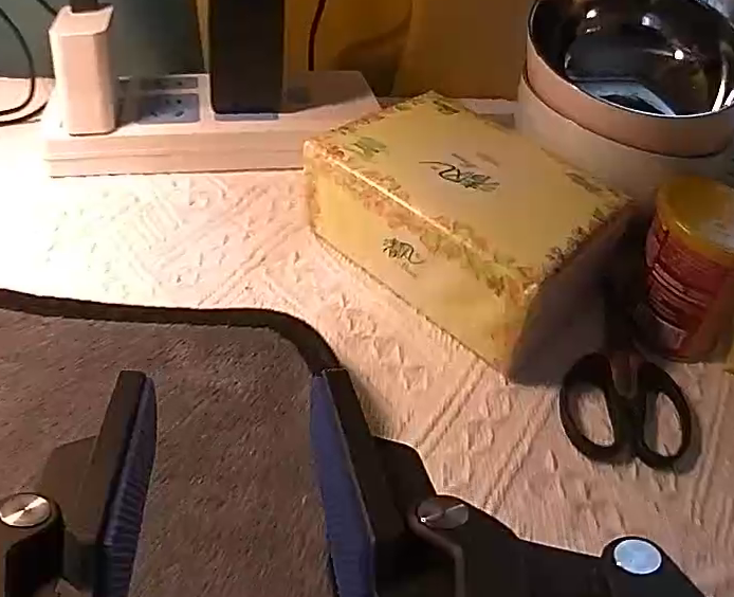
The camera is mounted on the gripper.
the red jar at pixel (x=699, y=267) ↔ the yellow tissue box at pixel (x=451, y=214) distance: 11 cm
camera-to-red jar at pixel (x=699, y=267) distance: 24 cm
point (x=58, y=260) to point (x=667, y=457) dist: 27 cm
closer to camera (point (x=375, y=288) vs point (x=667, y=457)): Point (x=667, y=457)
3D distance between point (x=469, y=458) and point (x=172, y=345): 12 cm
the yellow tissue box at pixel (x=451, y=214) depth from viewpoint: 25 cm
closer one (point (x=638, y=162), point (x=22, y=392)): Point (x=22, y=392)
